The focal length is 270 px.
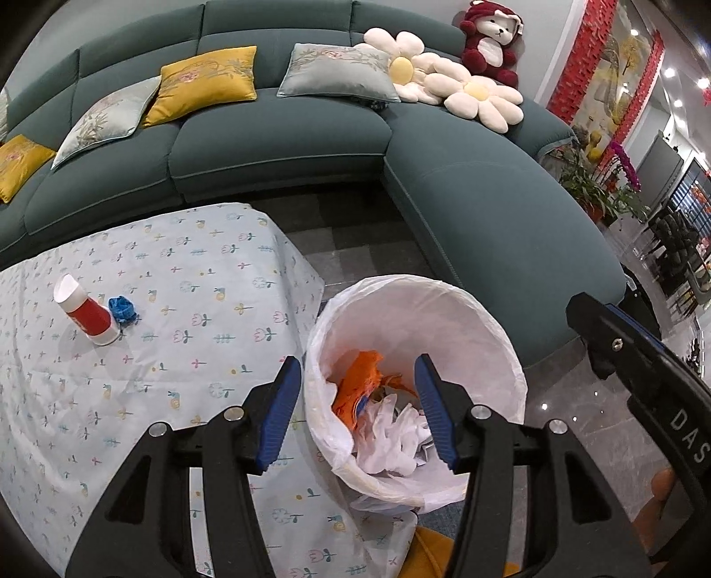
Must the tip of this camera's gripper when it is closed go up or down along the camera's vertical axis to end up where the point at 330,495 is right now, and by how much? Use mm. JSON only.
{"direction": "down", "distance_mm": 151}

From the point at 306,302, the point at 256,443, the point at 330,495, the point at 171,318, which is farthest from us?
the point at 306,302

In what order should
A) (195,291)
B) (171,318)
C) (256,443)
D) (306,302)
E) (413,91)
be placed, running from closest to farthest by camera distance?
(256,443), (171,318), (195,291), (306,302), (413,91)

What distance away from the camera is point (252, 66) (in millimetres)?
743

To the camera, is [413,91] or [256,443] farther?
[413,91]

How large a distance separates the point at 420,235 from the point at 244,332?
0.587 metres

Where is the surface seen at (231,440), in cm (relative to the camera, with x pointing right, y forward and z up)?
(-3.4, 6.1, -4.2)

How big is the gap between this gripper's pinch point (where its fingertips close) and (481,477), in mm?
88

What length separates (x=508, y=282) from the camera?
485 mm

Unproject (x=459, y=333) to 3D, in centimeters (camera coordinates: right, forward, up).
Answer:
(14.0, 34.8, -6.0)

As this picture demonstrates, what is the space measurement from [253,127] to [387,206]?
653mm

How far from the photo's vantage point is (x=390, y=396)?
1.308 ft

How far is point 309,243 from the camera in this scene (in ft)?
3.107

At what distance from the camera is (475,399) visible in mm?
323

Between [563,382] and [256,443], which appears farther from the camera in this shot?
[563,382]

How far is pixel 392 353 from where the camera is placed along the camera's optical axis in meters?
0.423

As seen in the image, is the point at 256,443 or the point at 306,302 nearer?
the point at 256,443

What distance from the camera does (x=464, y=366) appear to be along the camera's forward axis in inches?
14.08

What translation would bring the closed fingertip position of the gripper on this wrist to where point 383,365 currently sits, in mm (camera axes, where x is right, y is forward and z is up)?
(45, 310, -92)

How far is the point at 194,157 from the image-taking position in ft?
1.998

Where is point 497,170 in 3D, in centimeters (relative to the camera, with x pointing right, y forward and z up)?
(42.2, 68.5, 35.4)

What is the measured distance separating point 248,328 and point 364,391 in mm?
176

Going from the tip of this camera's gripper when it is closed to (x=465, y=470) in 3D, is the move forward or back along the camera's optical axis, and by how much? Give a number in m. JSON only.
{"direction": "back", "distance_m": 0.068}

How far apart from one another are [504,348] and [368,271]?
660mm

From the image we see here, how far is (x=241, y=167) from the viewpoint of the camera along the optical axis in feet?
2.244

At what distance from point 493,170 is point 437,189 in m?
0.231

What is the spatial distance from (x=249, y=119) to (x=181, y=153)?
0.750 ft
